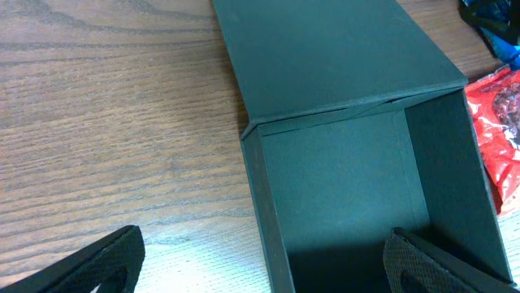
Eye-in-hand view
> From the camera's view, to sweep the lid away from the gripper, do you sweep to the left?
No
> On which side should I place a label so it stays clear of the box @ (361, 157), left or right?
Left
